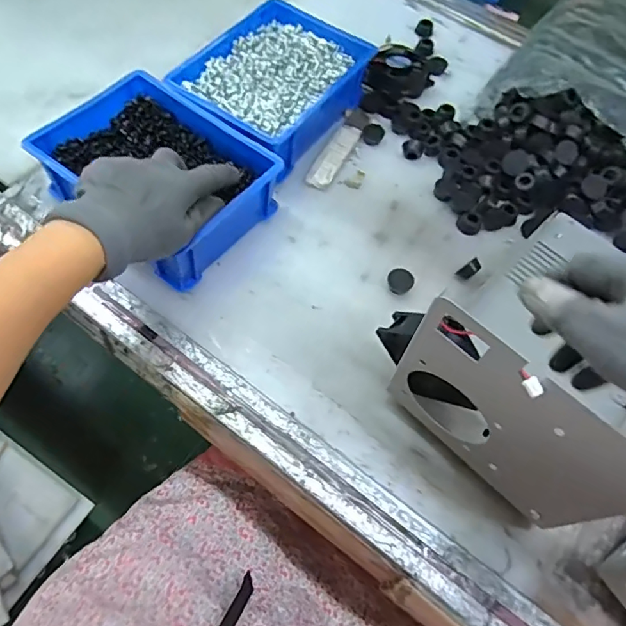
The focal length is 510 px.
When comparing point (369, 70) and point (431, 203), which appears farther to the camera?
point (369, 70)

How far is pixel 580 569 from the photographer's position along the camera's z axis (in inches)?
15.08

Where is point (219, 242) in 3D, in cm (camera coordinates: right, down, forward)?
(-8.7, -6.5, 46.9)

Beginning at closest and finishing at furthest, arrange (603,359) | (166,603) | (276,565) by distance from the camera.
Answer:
(603,359)
(166,603)
(276,565)

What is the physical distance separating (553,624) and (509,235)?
1.119 ft

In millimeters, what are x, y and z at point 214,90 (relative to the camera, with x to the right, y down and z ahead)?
(-103, -231, 531)

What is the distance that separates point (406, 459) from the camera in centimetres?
40.9

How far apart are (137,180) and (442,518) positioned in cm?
34.1

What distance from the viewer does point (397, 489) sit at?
0.396 metres

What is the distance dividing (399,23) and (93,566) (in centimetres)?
73.5

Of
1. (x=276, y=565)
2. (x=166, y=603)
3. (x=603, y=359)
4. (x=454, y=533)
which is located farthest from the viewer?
(x=276, y=565)

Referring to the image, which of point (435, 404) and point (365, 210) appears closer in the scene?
point (435, 404)

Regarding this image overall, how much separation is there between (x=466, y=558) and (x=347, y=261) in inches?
10.82

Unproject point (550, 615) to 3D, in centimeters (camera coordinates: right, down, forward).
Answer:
(17.2, 21.9, 36.7)

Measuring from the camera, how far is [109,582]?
17.09 inches

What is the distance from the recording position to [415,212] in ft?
1.761

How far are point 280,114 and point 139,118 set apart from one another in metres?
0.142

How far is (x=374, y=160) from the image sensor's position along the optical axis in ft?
1.855

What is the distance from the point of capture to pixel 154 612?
41.9cm

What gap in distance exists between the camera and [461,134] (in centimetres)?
57.3

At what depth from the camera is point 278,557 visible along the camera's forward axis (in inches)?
19.82

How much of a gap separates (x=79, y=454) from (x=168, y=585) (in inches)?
30.81

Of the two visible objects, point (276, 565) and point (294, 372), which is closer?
point (294, 372)
